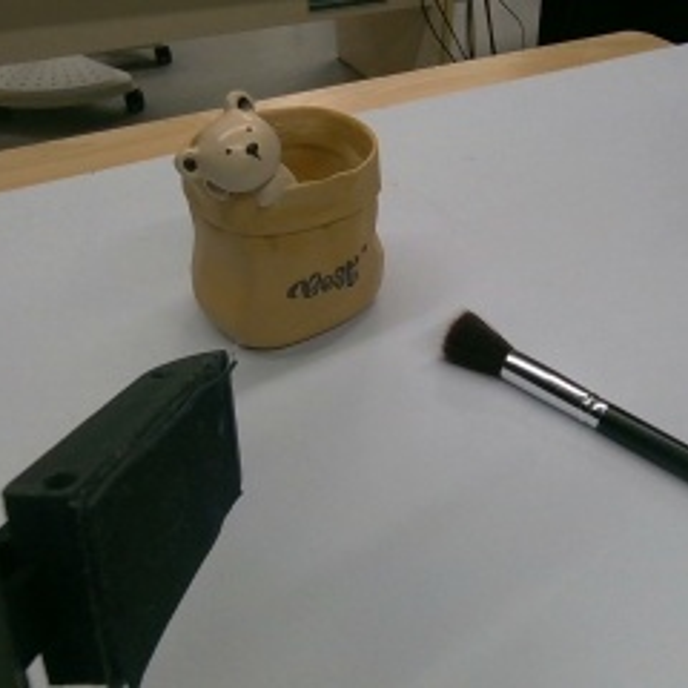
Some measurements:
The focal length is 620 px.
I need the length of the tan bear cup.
My estimate is 10.4cm.

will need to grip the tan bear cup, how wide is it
I'd say 7.2cm.

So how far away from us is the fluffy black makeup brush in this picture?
It's about 24.6cm away.

